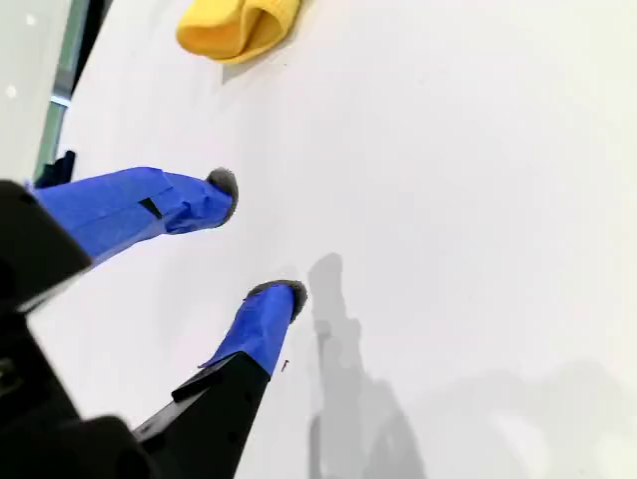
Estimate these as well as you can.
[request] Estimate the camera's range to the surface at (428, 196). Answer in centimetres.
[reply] 16.0 cm
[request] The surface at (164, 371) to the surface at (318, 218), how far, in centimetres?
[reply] 15.5 cm
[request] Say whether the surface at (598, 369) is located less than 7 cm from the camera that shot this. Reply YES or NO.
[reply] NO
